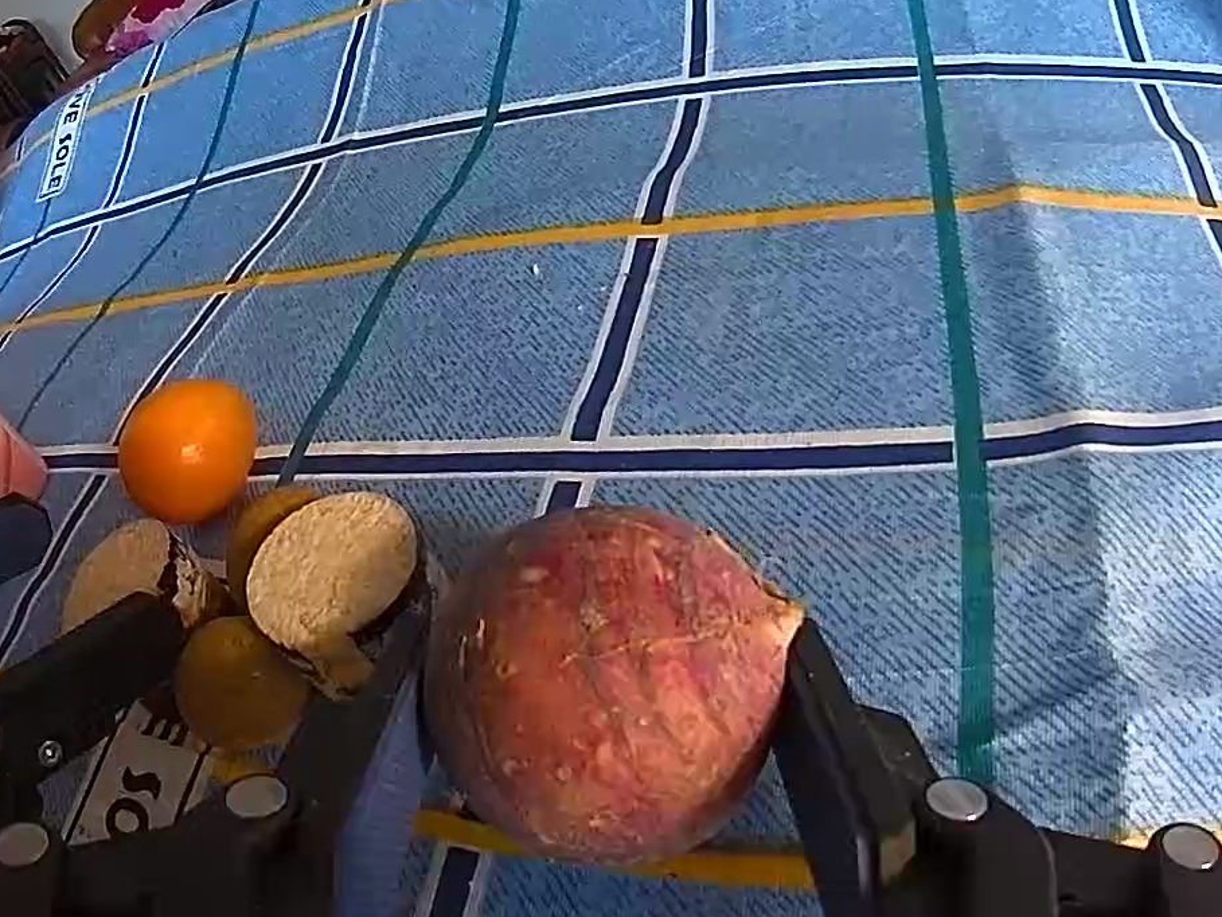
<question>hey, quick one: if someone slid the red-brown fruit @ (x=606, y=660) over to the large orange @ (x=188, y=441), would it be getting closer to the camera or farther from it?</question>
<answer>farther</answer>
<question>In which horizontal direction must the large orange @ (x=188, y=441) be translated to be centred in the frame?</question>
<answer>right</answer>
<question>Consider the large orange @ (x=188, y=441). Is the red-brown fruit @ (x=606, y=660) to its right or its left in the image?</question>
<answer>right</answer>
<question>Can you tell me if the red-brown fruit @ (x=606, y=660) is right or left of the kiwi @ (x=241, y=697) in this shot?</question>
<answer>right</answer>
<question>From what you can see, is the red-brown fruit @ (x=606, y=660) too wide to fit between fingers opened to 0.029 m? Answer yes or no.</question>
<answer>Yes.</answer>
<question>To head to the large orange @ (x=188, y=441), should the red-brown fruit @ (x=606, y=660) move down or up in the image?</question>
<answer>up</answer>
